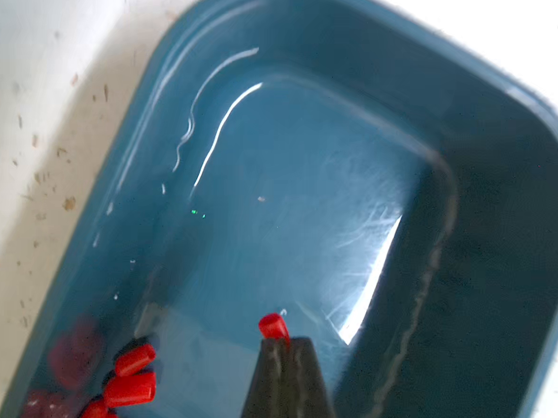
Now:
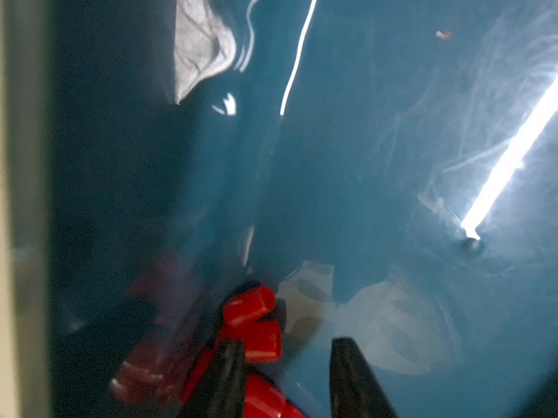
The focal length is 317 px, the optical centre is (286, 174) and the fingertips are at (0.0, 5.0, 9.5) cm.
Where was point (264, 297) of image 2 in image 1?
[148, 352]
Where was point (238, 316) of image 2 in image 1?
[125, 366]
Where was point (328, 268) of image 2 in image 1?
[197, 327]
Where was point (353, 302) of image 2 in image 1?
[212, 356]
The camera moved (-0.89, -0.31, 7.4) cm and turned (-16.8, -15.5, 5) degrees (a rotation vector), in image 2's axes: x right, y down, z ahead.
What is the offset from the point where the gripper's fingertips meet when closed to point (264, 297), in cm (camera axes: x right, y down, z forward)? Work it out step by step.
In image 1: (148, 352)
Lens distortion: small, but non-square pixels can throw off triangulation
Estimated depth ≈ 10.8 cm
Right of the camera ≈ -0.7 cm
Down from the camera ≈ 3.9 cm
From the fingertips = (right, down, depth) − fingertips = (-0.7, 3.9, 10.8) − (0.0, 5.0, 9.5) = (-0.7, -1.1, 1.3) cm
Between the fingers? no
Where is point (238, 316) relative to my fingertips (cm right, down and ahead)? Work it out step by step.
In image 1: (125, 366)
Lens distortion: small, but non-square pixels can throw off triangulation
Estimated depth ≈ 10.9 cm
Right of the camera ≈ -1.7 cm
Down from the camera ≈ 4.6 cm
From the fingertips = (right, down, depth) − fingertips = (-1.7, 4.6, 10.9) − (0.0, 5.0, 9.5) = (-1.7, -0.4, 1.4) cm
Between the fingers? maybe
